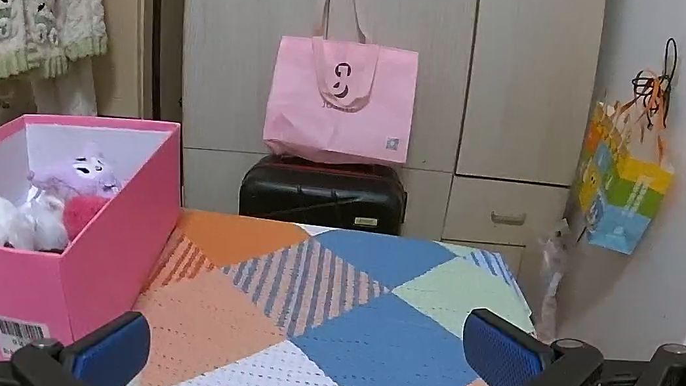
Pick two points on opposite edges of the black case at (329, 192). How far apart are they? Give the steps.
Real size ≈ 35.7 cm
Opposite edges: (242, 182), (406, 202)
Size in pixels = √((406 - 242)² + (202 - 182)²) = 165 px
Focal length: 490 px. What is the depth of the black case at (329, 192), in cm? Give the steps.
Depth = focal length · real size / size in pixels = 490 · 35.7 / 165 = 106.0 cm
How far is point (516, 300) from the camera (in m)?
0.456
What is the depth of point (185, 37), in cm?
113.5
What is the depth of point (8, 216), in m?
0.345
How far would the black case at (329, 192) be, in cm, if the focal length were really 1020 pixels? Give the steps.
Depth = focal length · real size / size in pixels = 1020 · 35.7 / 165 = 220.7 cm
